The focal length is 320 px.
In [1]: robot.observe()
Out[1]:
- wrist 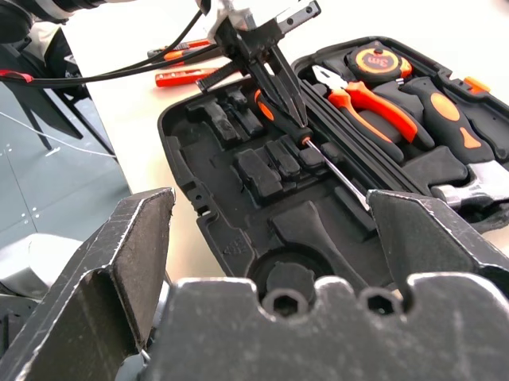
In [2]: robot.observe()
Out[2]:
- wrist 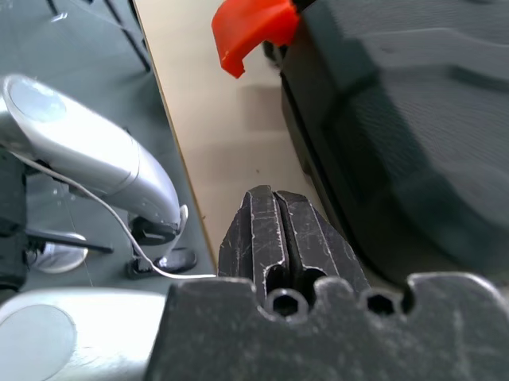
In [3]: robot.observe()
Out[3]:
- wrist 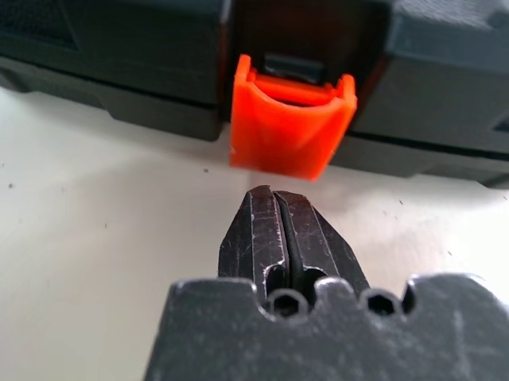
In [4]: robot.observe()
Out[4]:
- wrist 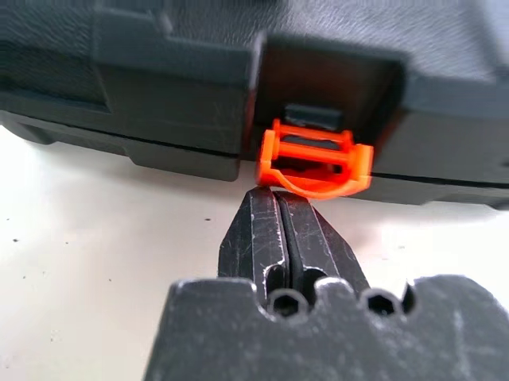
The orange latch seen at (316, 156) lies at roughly 0.082 metres from the camera.
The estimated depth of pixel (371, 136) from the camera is 0.088 metres.
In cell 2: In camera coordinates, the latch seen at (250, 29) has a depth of 0.132 metres.
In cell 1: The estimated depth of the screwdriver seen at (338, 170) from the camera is 0.259 metres.
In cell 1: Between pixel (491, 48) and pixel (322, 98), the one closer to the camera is pixel (322, 98).
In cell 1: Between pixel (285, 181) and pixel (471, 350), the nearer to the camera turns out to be pixel (471, 350).
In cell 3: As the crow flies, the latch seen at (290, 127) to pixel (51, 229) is 0.085 metres.
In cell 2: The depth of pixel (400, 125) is 0.098 metres.
